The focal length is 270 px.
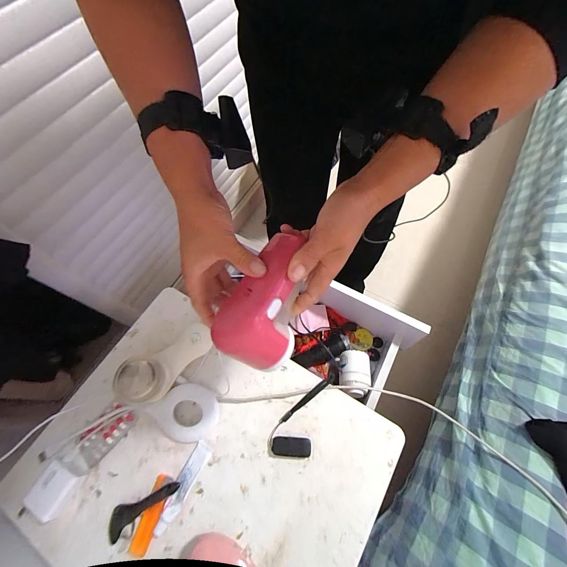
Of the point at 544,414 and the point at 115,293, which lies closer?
the point at 544,414

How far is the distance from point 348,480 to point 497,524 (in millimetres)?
184

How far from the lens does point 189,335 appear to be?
1.448 ft

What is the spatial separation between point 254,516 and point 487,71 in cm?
53.5

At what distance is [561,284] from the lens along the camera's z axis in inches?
19.03

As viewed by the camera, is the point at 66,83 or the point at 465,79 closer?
the point at 465,79

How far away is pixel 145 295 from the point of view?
0.805m

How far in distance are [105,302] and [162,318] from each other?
0.321m

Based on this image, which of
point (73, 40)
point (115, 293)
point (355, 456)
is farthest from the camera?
point (115, 293)

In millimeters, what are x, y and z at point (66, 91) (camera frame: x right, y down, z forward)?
(-358, -318, 454)

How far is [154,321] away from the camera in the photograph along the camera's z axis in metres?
0.490

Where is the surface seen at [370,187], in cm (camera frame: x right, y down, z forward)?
(7.7, -8.5, 24.3)

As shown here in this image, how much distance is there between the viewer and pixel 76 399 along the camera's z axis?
1.413ft

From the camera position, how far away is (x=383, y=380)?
515 mm

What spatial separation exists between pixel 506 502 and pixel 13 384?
0.952 m

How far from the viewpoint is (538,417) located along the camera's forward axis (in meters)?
0.390

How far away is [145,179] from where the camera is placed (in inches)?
24.85

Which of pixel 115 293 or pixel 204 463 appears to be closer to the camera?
pixel 204 463

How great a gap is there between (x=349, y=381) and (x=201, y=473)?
0.922ft

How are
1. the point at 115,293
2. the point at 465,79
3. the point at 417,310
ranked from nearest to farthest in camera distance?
the point at 465,79
the point at 115,293
the point at 417,310

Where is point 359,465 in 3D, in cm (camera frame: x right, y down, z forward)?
(10.6, 25.2, 38.2)

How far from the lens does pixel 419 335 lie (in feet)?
1.694

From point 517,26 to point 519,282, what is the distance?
468 mm
